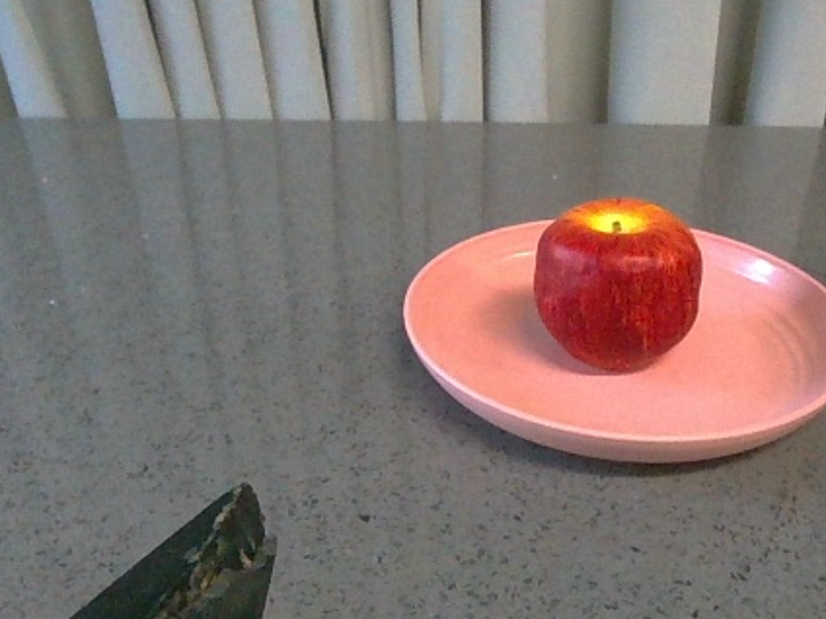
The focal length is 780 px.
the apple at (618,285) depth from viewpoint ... 11.9 inches
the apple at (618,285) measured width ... 2.7 inches
